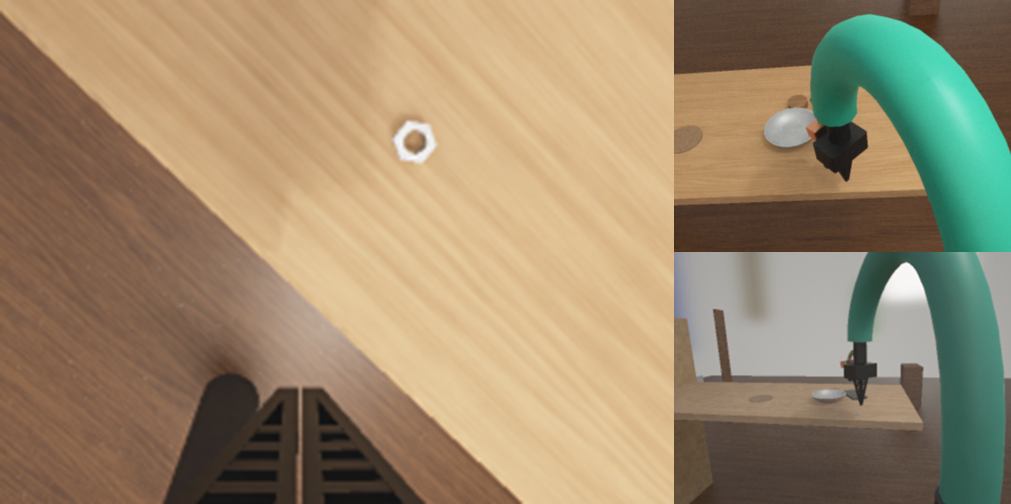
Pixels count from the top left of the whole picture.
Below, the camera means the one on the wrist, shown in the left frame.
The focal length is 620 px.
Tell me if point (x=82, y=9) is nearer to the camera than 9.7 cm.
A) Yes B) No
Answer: B
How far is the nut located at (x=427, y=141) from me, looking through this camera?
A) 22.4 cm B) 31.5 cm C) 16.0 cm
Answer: C
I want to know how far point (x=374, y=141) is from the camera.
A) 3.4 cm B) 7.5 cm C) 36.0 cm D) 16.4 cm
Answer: D
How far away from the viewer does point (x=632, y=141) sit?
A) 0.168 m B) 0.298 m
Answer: A
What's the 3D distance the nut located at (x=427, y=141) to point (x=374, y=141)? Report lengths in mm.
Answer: 14 mm
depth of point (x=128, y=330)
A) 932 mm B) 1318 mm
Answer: A
